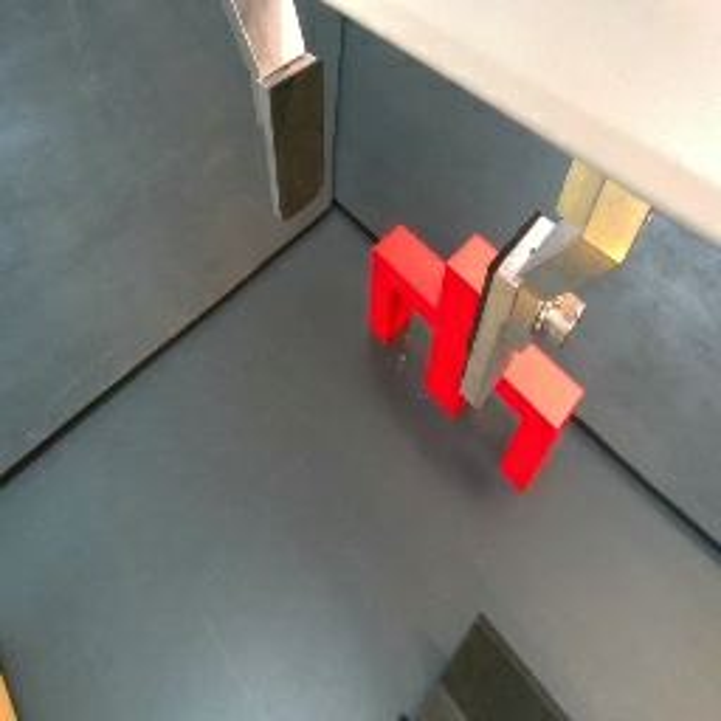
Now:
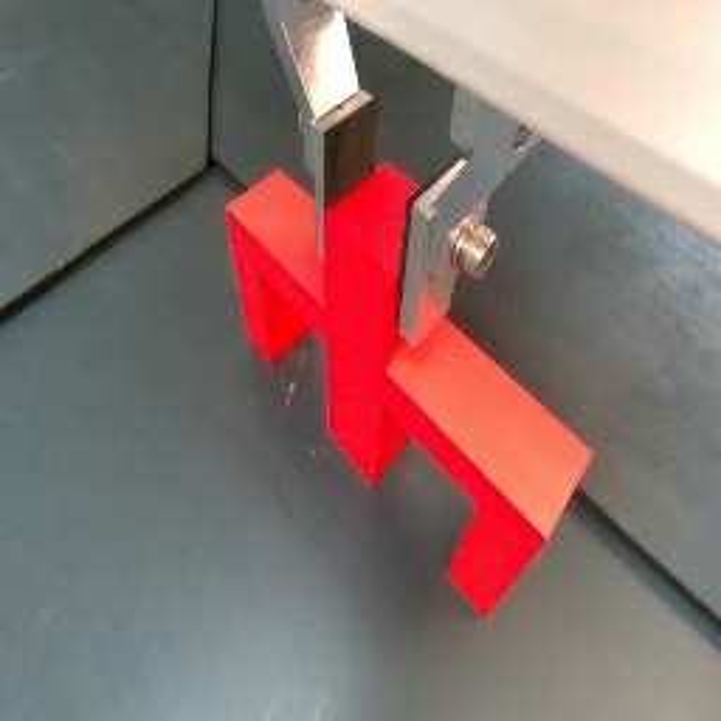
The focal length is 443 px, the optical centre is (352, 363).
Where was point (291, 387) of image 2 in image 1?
[402, 357]
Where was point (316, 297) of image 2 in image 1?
[431, 303]
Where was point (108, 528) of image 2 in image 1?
[301, 434]
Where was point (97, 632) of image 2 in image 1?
[303, 487]
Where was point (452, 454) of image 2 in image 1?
[509, 390]
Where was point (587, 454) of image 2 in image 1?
[583, 392]
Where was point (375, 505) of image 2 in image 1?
[458, 428]
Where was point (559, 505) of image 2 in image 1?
[566, 415]
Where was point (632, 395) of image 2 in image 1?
[617, 366]
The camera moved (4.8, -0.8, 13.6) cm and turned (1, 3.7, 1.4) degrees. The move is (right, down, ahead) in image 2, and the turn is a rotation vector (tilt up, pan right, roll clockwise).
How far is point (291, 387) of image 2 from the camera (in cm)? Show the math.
In image 1: (402, 357)
Lens distortion: small
Corrected for the turn = (402, 357) rotated by (-1, -3.7, -1.4) degrees = (373, 364)
Disparity in x = 373 - 291 = 82 px
Pixels from centre = 373 - 352 = 21 px
Depth = (focal length · move right - pixels from centre · move ahead) / disparity = (443 · 4.8 - 21 · 13.6) / 82 = (2126.4 - 285.6) / 82 = 1840.8 / 82 = 22.4 cm
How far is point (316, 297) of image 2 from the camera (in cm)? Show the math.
In image 1: (431, 303)
Lens distortion: small, but non-square pixels can throw off triangulation
Depth by eye ≈ 17.3 cm
